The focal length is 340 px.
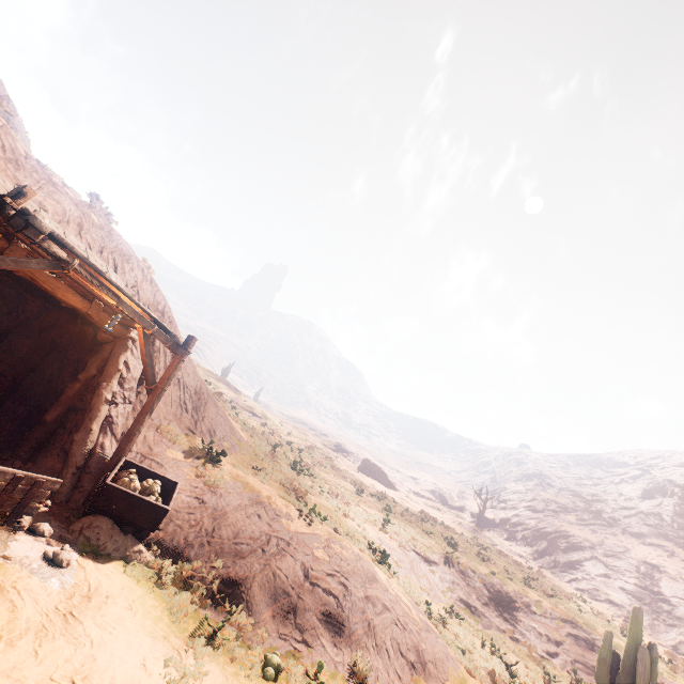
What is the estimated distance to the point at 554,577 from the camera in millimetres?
37375

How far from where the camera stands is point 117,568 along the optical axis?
21.9 ft

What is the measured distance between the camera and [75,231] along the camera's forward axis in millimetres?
10477

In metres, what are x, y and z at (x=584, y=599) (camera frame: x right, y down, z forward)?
(21.86, 23.22, 30.89)

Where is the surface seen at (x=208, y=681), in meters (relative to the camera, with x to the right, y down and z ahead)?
(-2.02, 5.15, 5.20)

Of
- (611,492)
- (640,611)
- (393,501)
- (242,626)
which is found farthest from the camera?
(611,492)

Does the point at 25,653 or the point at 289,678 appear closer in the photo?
the point at 25,653

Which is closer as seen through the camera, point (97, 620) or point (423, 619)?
point (97, 620)

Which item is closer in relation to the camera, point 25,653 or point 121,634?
point 25,653

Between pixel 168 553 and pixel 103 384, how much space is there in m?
4.70

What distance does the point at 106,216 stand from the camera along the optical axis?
1344 cm

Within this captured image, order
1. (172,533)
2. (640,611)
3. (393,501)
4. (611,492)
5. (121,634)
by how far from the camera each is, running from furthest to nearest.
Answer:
(611,492) → (393,501) → (640,611) → (172,533) → (121,634)

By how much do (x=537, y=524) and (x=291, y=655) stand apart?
2205 inches

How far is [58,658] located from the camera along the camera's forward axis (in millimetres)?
4227

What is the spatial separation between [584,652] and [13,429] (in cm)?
2631

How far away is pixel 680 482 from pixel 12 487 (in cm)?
8868

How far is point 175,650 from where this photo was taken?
5.55m

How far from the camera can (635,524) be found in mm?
51656

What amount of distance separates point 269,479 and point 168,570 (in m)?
6.83

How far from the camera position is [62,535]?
21.6 ft

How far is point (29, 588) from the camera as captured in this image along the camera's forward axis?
16.3 feet

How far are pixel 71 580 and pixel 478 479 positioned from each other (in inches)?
3353

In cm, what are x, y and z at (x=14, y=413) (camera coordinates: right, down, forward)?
(-1009, 219, 1053)
